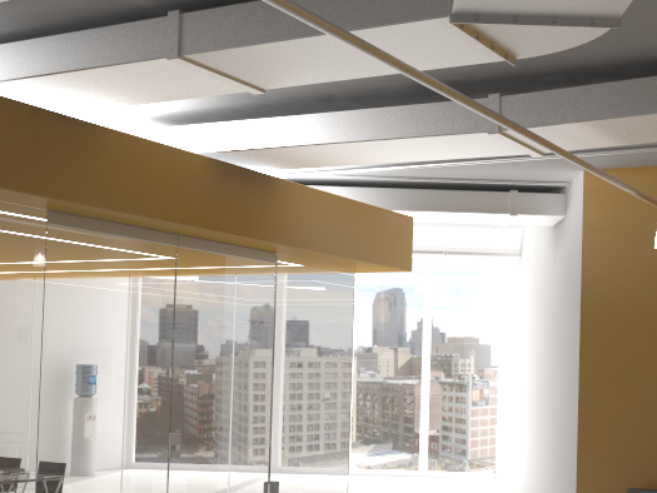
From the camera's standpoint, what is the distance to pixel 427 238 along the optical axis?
20.6 m

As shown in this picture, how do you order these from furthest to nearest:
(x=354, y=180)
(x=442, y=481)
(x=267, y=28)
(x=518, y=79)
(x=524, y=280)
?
(x=442, y=481) → (x=524, y=280) → (x=354, y=180) → (x=518, y=79) → (x=267, y=28)

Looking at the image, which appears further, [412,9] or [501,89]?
[501,89]

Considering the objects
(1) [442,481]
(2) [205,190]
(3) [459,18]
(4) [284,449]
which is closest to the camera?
(3) [459,18]

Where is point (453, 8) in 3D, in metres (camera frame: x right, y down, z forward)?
(0.73, -1.38, 6.54)

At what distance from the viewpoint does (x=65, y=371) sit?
383 inches

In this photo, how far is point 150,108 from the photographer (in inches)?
437

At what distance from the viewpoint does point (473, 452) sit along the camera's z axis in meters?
21.0

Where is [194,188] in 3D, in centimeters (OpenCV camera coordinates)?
(-125, -54, 1053)

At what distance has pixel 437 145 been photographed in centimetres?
996

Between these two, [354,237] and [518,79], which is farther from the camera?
[354,237]

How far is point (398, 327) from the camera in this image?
2131 centimetres

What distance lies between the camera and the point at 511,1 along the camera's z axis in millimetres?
6378

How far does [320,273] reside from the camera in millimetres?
13277

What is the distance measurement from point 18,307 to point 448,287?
13.0 metres

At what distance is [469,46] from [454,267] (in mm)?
14318

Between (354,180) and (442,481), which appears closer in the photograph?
(354,180)

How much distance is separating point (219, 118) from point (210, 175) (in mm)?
897

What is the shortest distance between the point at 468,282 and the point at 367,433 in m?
3.51

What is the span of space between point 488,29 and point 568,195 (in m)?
7.79

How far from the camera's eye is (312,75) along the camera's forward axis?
8134mm

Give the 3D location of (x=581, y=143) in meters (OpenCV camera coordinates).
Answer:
(2.19, -0.89, 9.63)

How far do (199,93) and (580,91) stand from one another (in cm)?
301
